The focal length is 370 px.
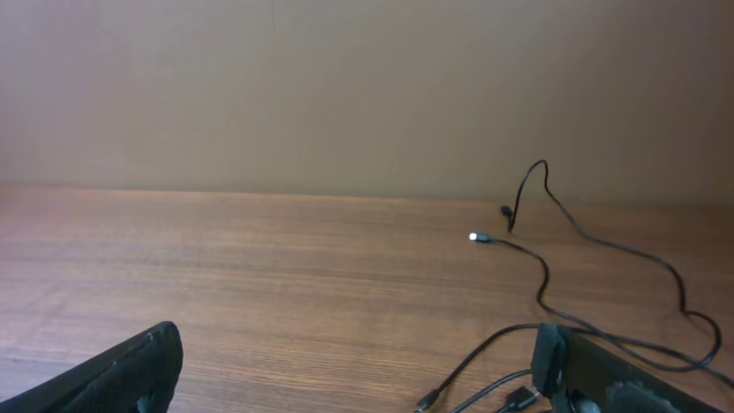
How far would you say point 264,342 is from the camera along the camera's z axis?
34.2cm

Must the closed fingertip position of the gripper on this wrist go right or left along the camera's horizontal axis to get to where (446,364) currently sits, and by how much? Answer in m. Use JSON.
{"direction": "right", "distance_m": 0.071}

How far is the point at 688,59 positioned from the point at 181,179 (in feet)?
2.664

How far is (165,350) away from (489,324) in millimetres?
327

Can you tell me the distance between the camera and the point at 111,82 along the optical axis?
2.048 feet

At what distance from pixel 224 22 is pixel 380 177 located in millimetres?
339

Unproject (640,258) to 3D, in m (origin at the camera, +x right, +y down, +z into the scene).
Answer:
(0.337, 0.064, 0.447)

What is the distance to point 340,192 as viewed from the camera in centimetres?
65.3

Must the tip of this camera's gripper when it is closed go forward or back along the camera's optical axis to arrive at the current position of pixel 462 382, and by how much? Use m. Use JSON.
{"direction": "forward", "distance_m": 0.204}

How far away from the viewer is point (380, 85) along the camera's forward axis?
56.8 cm

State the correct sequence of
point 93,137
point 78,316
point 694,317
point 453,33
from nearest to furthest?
point 694,317 < point 78,316 < point 453,33 < point 93,137

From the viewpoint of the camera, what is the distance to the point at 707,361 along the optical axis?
309 millimetres

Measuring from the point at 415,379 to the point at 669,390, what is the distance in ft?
0.869

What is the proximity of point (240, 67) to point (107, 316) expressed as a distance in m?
0.397

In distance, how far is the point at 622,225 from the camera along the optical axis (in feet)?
1.719

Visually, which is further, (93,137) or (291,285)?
(93,137)

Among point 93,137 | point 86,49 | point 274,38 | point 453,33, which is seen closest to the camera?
point 453,33

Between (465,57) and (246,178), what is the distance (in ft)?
1.362

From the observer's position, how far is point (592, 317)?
1.183 feet

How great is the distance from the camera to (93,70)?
620 millimetres

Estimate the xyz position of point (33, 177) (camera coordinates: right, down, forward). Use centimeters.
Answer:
(-65.3, -5.7, 73.0)

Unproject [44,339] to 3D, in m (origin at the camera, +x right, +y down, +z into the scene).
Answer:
(-0.306, 0.128, 0.353)

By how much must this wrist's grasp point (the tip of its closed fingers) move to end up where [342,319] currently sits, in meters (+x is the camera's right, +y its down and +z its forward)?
(-0.021, 0.078, 0.273)

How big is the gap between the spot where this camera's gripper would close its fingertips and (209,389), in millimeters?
263

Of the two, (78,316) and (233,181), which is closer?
(78,316)

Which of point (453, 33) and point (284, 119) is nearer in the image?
point (453, 33)

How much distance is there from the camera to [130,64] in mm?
607
